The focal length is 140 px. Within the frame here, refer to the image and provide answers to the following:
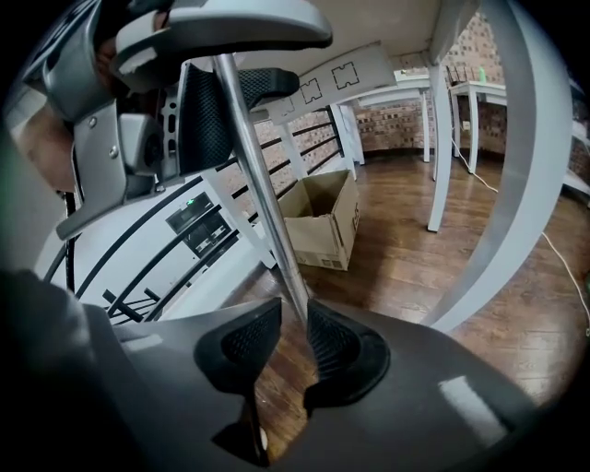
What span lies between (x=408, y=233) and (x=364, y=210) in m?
0.306

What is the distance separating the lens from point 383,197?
0.821 metres

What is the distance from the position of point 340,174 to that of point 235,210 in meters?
0.542

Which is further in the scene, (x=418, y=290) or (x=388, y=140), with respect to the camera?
(x=388, y=140)

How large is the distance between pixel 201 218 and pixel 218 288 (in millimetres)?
369

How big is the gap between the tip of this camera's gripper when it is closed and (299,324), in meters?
0.450

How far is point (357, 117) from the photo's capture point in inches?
50.45

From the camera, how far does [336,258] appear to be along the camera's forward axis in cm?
52.8

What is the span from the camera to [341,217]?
46.2 centimetres

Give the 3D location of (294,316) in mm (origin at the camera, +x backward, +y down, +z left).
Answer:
(-493, 313, 5)

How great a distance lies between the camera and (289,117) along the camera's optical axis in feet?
1.518

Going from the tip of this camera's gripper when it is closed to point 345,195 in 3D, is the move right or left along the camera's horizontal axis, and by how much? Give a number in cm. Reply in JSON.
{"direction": "right", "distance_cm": 19.4}

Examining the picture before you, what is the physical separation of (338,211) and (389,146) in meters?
1.609

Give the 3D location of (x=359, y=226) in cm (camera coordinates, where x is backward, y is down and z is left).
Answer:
(-71.9, -5.0, -34.4)

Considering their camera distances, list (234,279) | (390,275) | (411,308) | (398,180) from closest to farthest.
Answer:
(411,308), (390,275), (234,279), (398,180)

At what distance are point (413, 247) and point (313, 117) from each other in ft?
6.526

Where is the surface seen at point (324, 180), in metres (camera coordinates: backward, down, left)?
(-0.733, -0.307, -0.161)

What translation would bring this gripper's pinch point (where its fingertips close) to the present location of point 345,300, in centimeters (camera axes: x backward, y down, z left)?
(-36.4, 18.5, -18.9)

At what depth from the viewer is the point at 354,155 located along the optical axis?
4.529 ft

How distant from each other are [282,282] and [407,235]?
63.4 cm

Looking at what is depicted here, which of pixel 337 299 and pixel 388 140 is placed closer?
pixel 337 299

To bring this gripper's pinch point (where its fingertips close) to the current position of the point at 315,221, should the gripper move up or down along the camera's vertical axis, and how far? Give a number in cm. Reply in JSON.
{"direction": "up", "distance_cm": 9.5}

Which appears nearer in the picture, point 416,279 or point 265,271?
point 416,279

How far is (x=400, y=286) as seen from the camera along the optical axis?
415mm

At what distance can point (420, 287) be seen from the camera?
0.376 m

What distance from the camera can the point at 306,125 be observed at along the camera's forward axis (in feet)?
5.561

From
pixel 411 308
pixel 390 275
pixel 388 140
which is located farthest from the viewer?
pixel 388 140
